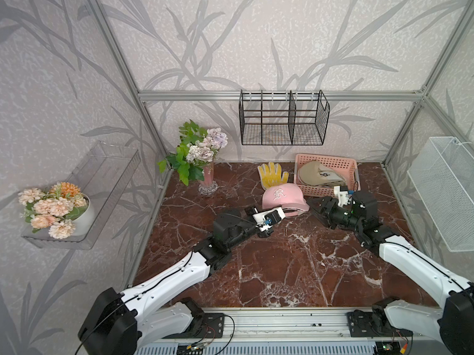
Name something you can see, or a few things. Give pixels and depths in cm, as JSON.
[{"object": "purple white flower bouquet", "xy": [198, 147], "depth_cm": 85.2}, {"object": "pink glass vase", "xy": [208, 187], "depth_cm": 108.6}]
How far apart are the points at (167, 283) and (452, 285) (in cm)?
56.7
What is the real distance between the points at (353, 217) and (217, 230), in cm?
39.8
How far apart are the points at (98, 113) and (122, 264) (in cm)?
56.8
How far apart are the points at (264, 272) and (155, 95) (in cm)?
83.8
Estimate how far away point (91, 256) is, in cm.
74.3
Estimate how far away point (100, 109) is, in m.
0.779
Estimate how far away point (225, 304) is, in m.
0.790
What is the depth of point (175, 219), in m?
1.013
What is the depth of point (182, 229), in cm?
98.1
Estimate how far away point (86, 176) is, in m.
0.721
